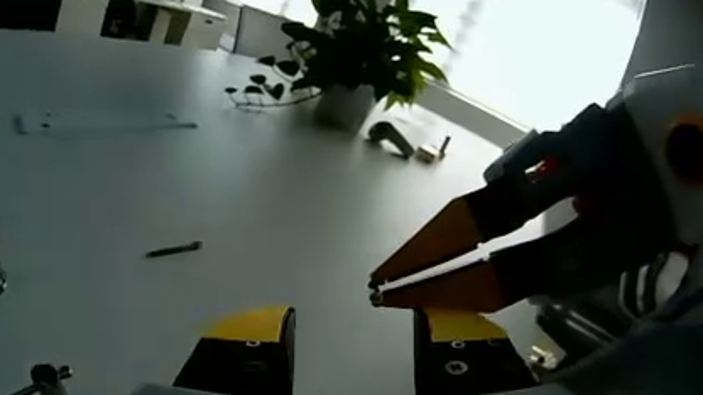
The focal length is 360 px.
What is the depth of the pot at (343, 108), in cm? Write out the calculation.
Physical span ~ 13.3 cm
Edge pixels: (316, 109), (370, 109)
Apparent span = 370 - 316 = 54 px
Depth = focal length * physical span / apparent span = 360 * 13.3 / 54 = 88.7 cm
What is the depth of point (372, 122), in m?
1.056
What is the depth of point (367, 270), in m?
0.369
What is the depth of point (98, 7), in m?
2.029
